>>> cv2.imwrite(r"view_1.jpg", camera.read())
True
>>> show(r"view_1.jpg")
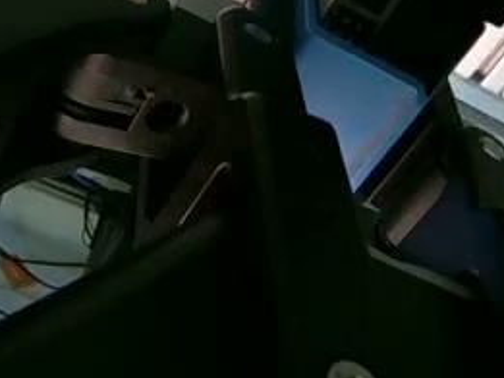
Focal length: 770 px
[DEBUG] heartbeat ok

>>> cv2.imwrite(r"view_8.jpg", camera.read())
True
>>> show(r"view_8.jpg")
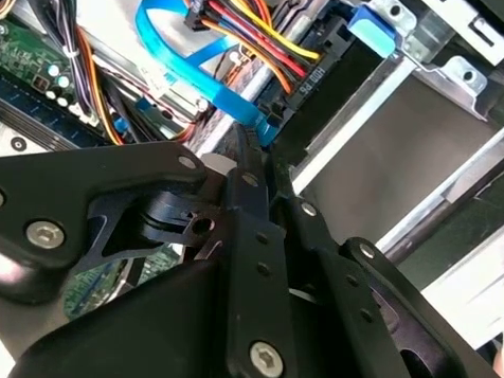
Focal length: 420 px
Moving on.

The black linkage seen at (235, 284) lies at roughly three inches from the camera.
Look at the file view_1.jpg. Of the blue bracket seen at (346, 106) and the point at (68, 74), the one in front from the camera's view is the point at (68, 74).
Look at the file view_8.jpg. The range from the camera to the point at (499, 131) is six inches.
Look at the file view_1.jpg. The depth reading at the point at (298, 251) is three inches.
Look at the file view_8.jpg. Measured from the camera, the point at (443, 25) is six inches away.
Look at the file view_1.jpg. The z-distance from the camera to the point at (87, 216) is fifty-six inches.
